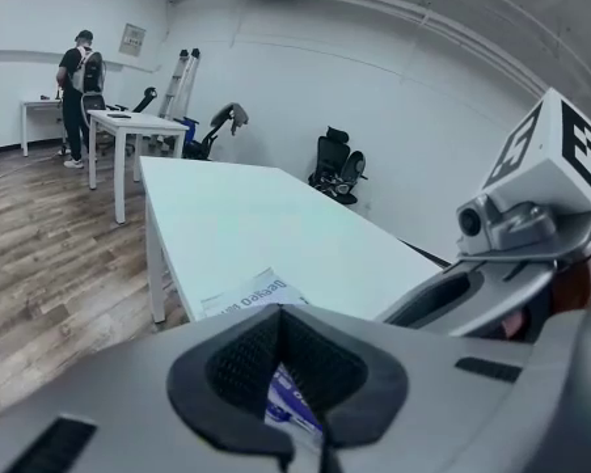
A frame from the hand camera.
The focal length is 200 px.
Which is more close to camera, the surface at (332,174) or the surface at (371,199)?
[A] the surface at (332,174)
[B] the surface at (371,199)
A
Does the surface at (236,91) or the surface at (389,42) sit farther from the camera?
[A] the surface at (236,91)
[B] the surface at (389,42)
A
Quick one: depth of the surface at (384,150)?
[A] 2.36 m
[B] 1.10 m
A
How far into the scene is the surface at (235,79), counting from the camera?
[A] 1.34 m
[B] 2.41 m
B
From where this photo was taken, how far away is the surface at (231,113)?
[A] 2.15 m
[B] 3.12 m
A
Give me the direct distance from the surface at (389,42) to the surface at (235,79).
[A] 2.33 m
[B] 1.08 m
A
